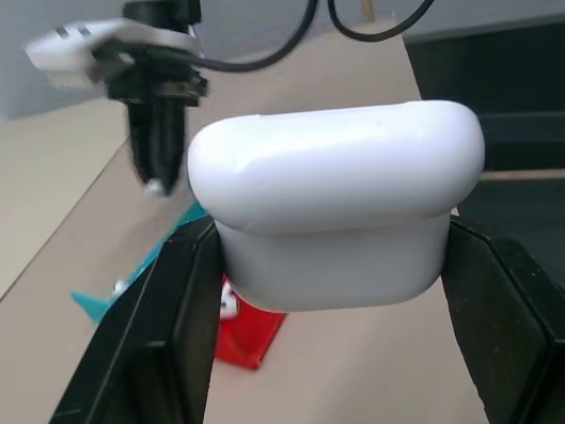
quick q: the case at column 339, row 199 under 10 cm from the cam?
Yes.

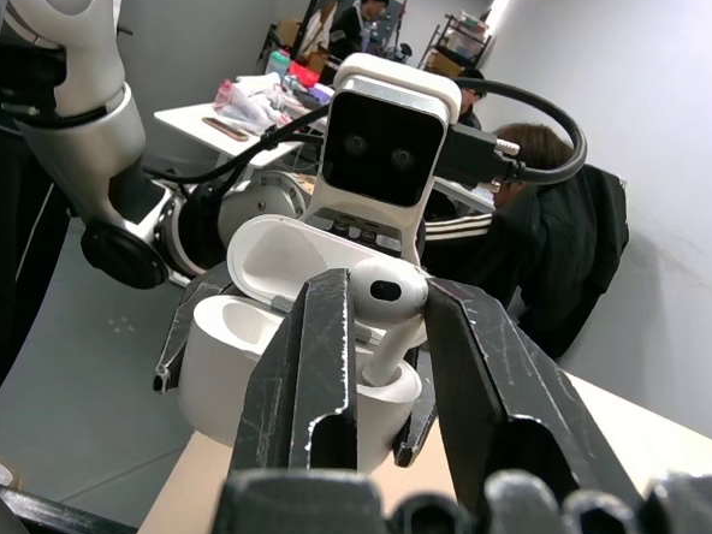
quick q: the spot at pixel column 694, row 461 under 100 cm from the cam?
Yes.

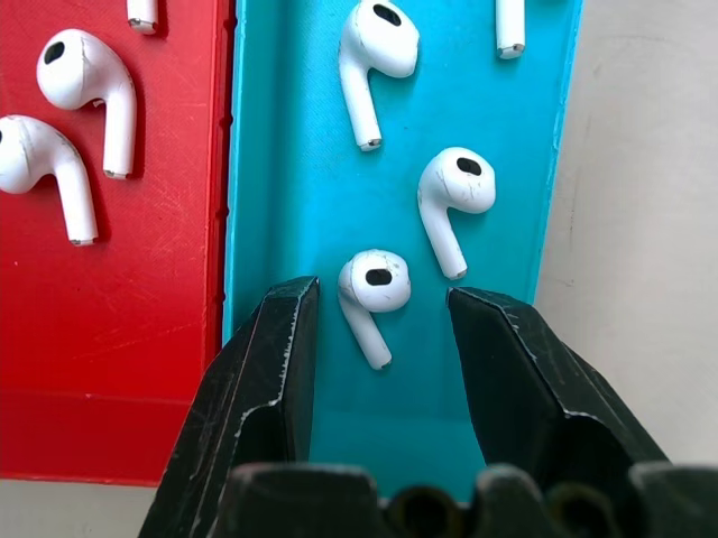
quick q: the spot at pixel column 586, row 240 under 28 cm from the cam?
Yes.

